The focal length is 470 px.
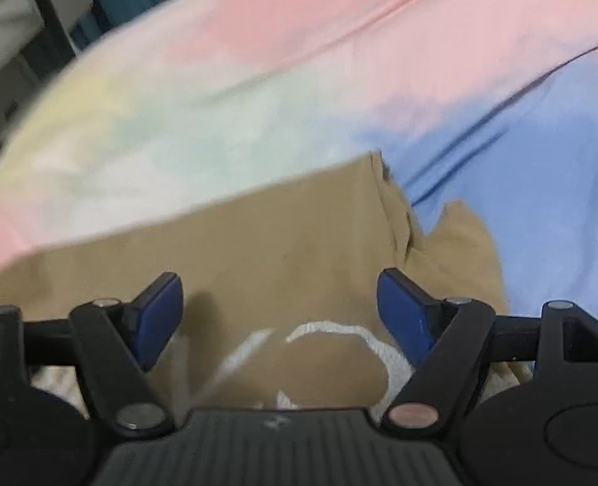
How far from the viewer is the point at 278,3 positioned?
41.1 cm

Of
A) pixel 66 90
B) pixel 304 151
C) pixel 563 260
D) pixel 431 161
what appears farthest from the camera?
pixel 66 90

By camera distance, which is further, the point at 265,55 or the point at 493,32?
the point at 265,55

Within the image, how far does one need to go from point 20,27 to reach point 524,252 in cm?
159.2

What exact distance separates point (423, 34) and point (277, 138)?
0.125m

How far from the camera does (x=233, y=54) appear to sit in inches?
15.21

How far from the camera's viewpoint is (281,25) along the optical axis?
0.387 m

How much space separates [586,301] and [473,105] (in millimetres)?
135

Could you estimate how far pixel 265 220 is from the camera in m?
0.199

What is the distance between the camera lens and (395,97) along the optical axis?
274 mm

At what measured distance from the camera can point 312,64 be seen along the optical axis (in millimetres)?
329

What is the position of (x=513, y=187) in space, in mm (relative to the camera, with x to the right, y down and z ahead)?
(106, -24, 212)

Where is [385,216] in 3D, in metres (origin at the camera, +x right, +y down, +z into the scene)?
(0.033, -0.010, 0.177)

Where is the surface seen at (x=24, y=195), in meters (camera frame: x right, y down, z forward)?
(-0.245, -0.035, 0.366)

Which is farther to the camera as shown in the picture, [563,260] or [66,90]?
[66,90]

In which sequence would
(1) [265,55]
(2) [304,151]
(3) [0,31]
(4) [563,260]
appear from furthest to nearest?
(3) [0,31] → (1) [265,55] → (2) [304,151] → (4) [563,260]

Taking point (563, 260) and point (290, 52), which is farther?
point (290, 52)

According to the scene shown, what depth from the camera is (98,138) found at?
14.91 inches

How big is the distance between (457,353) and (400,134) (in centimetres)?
19.7

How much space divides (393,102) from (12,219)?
0.323 meters

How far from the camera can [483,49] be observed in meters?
0.267

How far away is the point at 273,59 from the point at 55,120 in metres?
0.259

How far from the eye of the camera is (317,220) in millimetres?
189
